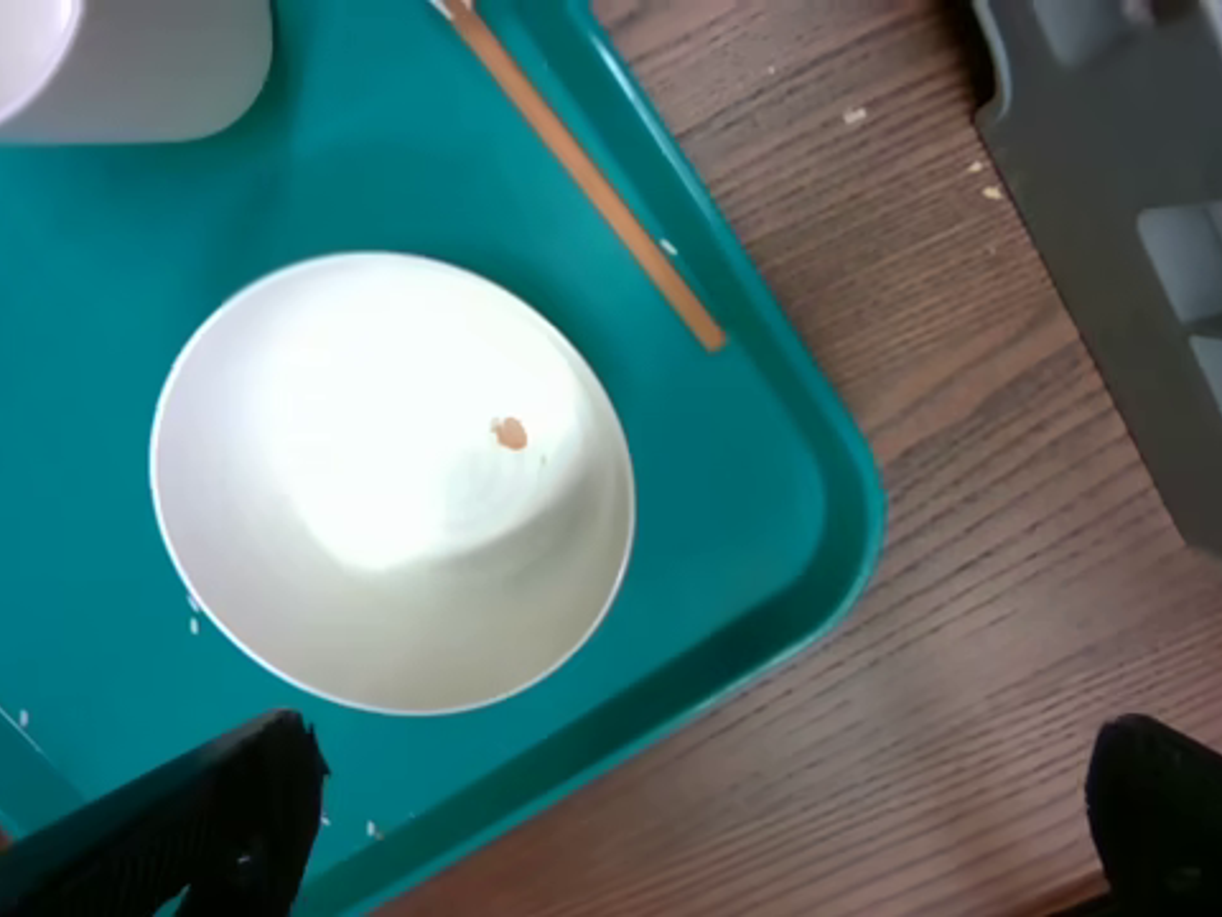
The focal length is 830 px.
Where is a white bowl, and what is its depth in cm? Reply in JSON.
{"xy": [393, 485], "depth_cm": 24.8}
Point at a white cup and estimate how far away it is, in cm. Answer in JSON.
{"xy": [72, 62], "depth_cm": 14.5}
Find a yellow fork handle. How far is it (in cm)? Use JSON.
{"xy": [584, 177], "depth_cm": 22.5}
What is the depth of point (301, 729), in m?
0.09
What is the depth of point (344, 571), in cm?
24.6
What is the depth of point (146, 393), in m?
0.24
